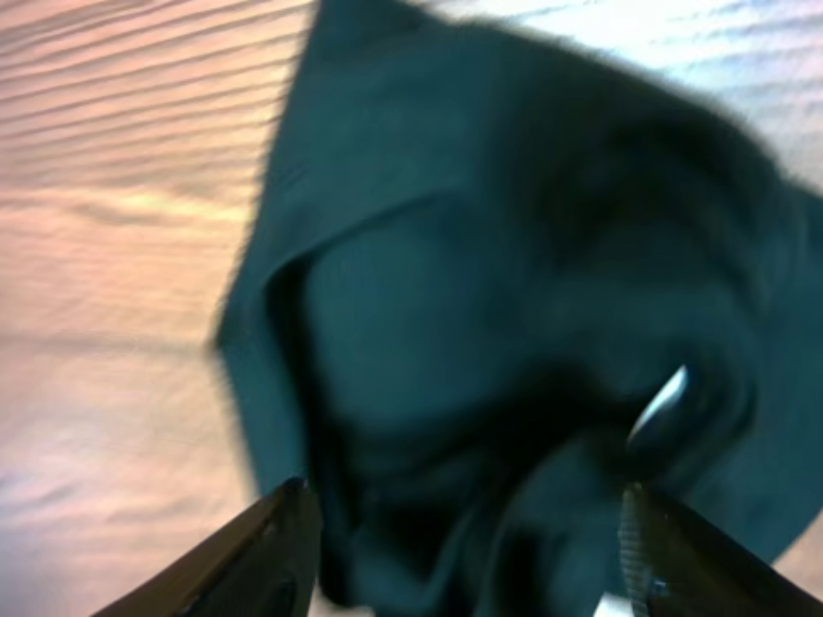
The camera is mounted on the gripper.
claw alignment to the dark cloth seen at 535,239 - right: 25 mm and up: 5 mm
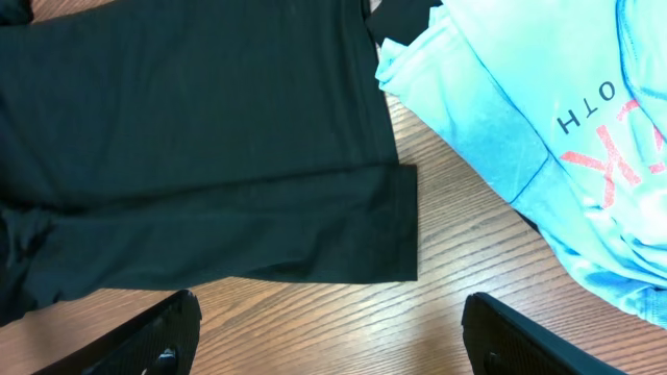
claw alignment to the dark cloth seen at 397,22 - right: 49 mm and up: 78 mm
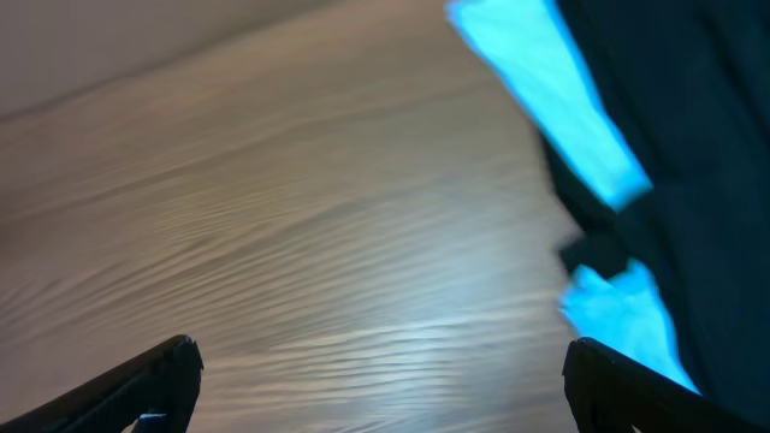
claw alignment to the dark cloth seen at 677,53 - right: 244 mm and up: 60 mm
